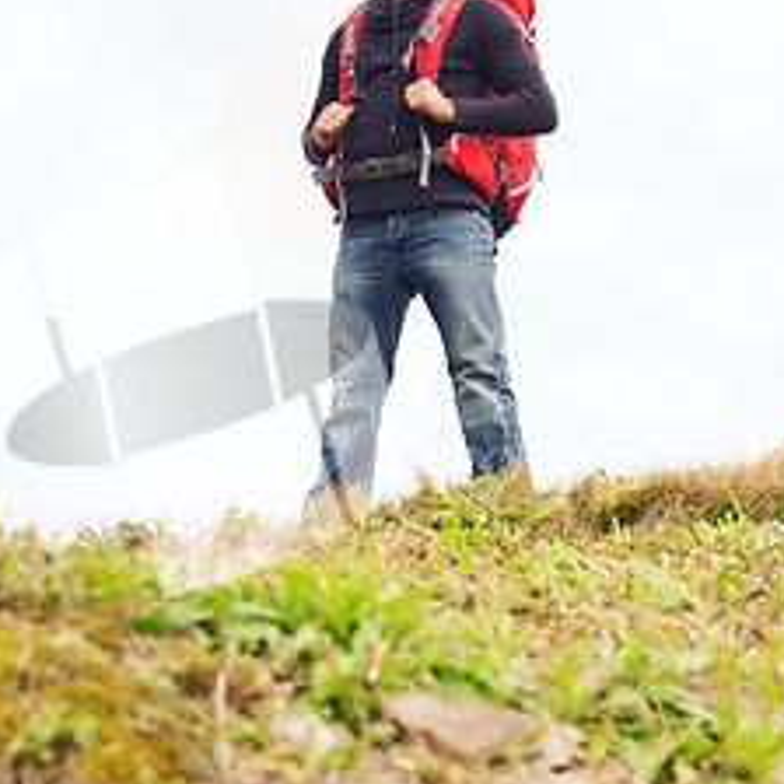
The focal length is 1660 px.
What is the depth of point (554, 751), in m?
3.867
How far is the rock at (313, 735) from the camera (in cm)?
359.7
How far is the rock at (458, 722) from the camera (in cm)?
378.3
